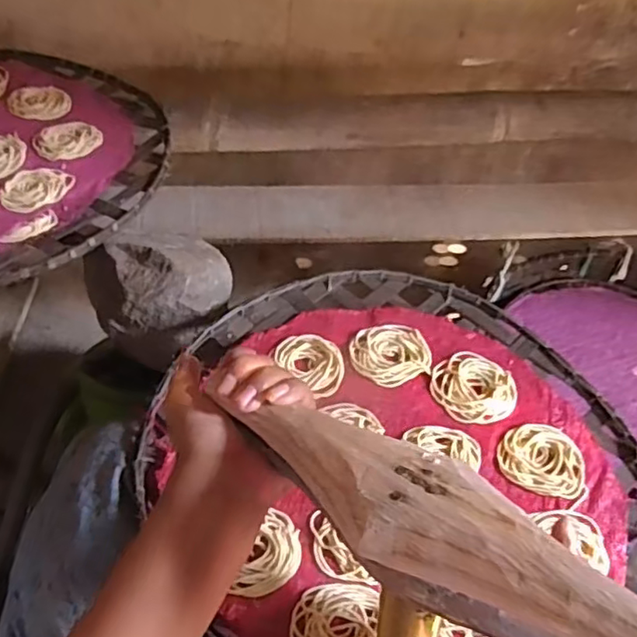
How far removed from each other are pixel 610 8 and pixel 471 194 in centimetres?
50.2

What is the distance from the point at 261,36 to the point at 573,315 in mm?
652

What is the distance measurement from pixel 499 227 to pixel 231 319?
0.387 meters

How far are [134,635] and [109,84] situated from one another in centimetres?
68.6

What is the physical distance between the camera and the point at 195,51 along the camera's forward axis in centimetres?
103.7

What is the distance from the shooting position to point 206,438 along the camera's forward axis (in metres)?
0.335

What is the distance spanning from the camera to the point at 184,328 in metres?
0.587

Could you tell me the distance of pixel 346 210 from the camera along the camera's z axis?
763 mm

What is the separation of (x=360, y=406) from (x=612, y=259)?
2.301 feet

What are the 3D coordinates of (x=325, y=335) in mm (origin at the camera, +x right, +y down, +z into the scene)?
(3, 19, 560)

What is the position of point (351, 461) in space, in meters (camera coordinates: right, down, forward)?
(0.014, 0.070, 0.289)

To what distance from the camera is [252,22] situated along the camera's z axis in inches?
40.01

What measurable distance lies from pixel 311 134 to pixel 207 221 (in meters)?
0.203

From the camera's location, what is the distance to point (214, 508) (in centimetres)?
31.8

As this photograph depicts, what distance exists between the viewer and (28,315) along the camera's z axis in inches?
40.24

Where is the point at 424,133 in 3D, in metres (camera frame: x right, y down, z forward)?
(0.133, -0.236, 0.872)

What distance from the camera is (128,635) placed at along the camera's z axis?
0.292 m

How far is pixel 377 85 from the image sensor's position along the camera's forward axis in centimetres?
111.4
